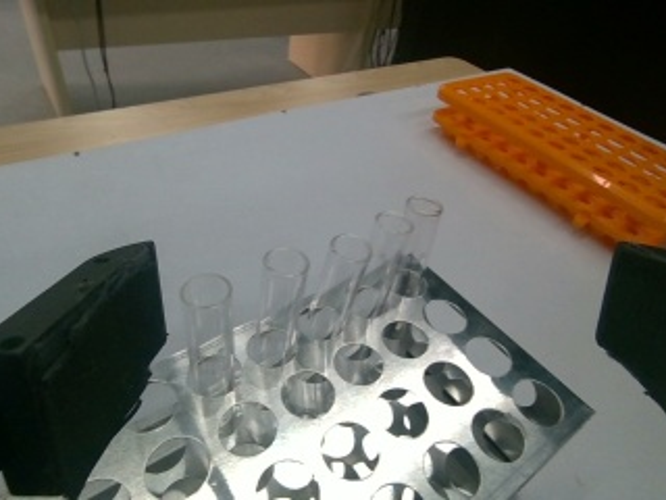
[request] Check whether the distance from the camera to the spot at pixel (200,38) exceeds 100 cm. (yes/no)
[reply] Yes.
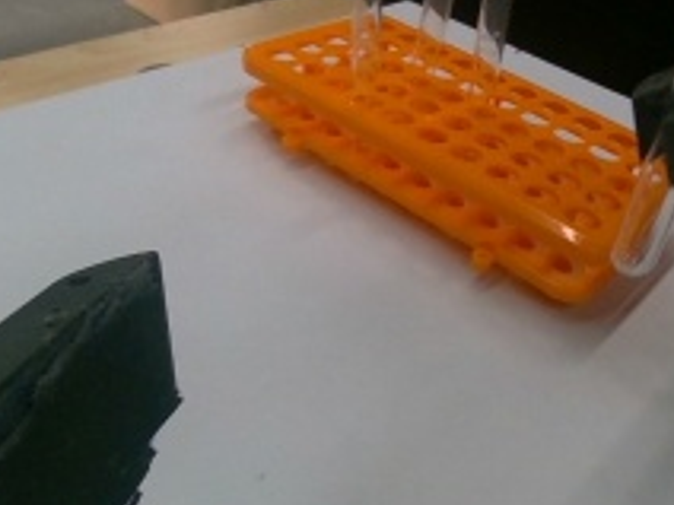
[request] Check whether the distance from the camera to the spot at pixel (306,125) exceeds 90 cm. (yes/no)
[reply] No.
